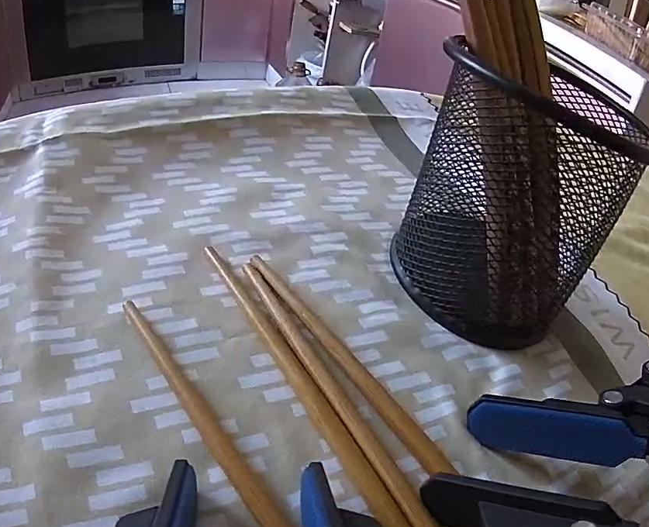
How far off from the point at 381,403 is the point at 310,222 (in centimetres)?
9.0

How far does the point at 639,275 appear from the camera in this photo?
0.25 m

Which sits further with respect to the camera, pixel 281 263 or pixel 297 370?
pixel 281 263

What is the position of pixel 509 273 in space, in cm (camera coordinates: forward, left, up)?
(15.7, -6.4, -0.1)

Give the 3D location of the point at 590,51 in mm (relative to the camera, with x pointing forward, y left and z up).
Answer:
(622, -430, 354)

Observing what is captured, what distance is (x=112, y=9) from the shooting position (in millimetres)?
1727

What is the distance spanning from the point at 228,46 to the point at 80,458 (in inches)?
89.36

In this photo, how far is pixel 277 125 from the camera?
0.835 feet

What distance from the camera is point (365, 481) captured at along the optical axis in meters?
0.12

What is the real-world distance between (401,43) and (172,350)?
1.21 m

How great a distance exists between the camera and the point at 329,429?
130 millimetres

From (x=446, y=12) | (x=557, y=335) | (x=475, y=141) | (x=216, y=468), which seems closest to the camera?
(x=216, y=468)

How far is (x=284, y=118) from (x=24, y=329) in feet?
0.59

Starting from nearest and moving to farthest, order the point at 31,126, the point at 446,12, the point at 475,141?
the point at 475,141
the point at 31,126
the point at 446,12

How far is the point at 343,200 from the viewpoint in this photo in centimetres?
22.4

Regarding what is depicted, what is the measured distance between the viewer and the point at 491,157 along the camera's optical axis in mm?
141

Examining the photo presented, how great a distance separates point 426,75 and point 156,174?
1.02 metres

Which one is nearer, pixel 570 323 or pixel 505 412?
pixel 505 412

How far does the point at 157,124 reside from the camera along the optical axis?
0.752ft

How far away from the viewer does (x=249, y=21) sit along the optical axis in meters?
2.02

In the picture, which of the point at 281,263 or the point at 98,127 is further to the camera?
the point at 98,127

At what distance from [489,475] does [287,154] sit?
178 mm

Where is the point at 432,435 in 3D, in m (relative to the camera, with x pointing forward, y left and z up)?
(0.138, -0.034, -0.051)
